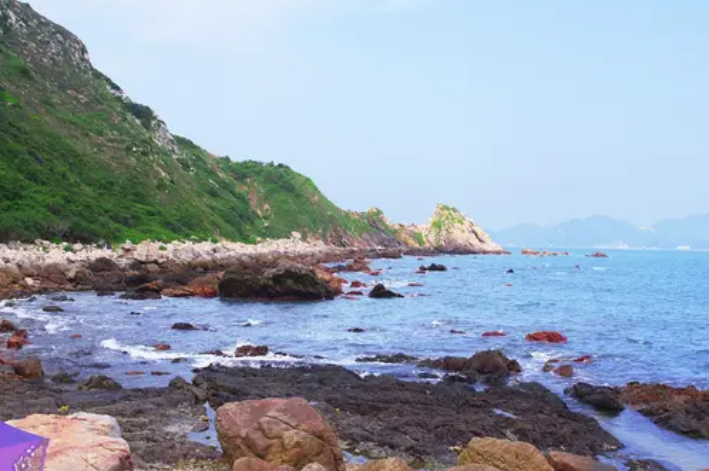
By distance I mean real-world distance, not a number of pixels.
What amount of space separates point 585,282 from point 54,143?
6667 centimetres

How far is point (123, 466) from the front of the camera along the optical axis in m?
7.43

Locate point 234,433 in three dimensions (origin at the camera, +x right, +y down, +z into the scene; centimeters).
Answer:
(-226, 372, 1140)

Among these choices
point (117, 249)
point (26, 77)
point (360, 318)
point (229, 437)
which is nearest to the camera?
point (229, 437)

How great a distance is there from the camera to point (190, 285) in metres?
46.6

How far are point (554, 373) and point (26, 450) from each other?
19.2m

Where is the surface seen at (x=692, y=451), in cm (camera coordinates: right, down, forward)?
(791, 506, 1388)

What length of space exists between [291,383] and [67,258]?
36.3 m

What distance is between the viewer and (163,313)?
115 ft

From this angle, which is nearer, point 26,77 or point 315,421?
point 315,421

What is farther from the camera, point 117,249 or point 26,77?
point 26,77

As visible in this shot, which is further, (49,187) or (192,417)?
(49,187)

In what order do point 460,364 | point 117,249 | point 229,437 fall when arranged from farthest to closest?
point 117,249 > point 460,364 > point 229,437

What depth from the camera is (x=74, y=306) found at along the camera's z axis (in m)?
34.7

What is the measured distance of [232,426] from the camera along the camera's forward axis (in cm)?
1155

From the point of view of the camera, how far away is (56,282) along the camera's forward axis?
42.5m

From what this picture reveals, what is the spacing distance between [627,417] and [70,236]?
2021 inches

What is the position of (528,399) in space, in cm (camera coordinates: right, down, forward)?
(511, 480, 1756)

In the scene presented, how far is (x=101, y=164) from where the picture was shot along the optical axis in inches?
3065

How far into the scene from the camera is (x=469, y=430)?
549 inches

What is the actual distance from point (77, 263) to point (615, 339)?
39644 mm

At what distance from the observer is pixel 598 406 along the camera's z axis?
57.1 ft

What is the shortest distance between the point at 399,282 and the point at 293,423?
179 ft
